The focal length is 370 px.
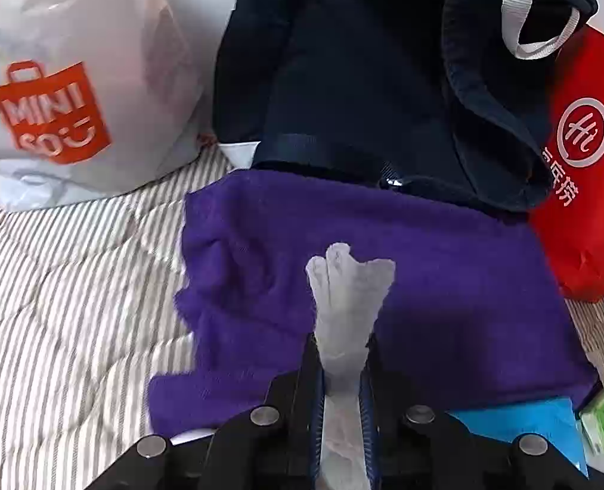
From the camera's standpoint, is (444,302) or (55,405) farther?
(444,302)

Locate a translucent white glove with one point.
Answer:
(347, 296)

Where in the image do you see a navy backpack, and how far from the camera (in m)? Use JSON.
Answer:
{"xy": [375, 46], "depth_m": 0.319}

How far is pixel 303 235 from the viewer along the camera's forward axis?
324mm

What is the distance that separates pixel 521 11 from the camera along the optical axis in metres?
0.192

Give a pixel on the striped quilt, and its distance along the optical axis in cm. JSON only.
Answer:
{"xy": [46, 344], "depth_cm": 22.1}

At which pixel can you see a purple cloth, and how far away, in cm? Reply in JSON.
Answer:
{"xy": [434, 289], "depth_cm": 31.6}

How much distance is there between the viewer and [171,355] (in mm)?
241

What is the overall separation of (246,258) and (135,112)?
0.483 ft

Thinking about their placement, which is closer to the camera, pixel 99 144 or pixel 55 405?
pixel 55 405

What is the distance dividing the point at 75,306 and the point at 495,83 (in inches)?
17.39

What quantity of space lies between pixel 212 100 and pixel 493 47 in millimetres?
290

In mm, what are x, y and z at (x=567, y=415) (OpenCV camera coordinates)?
(190, 125, 193)

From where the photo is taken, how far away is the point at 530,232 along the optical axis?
14.12 inches

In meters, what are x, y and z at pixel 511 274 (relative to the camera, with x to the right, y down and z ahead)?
(0.219, 0.031, 0.339)

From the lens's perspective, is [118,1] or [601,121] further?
[601,121]

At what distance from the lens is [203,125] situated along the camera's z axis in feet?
1.255

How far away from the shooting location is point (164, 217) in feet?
1.053

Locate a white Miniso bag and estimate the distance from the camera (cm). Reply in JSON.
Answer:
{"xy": [58, 64], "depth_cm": 17.4}

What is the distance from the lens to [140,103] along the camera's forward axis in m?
0.250

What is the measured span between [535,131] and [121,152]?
0.430 meters

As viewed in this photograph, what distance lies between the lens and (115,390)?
0.216 meters
